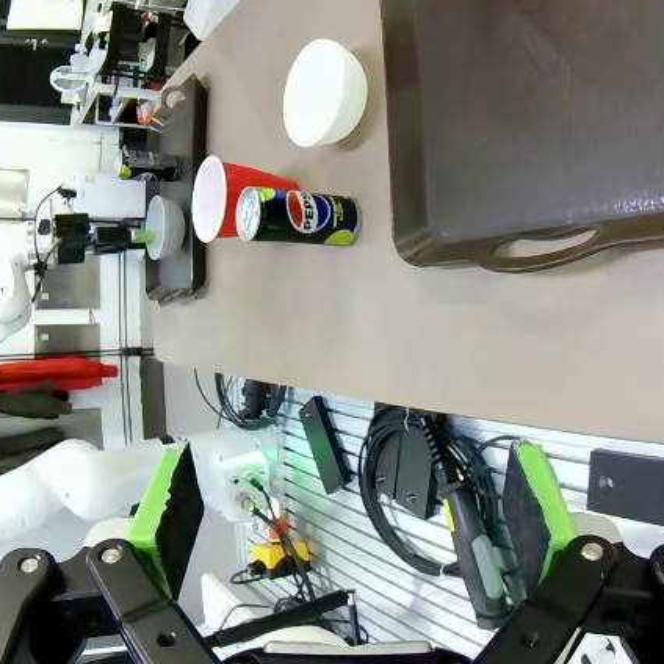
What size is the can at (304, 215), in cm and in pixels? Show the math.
Physical size ≈ 12.5 cm
Endpoints: (237, 212), (360, 219)
Size in the image = √((360 − 237)² + (219 − 212)²) = 123 px
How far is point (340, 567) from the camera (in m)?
0.864
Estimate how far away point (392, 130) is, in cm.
48.3
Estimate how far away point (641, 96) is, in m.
0.314
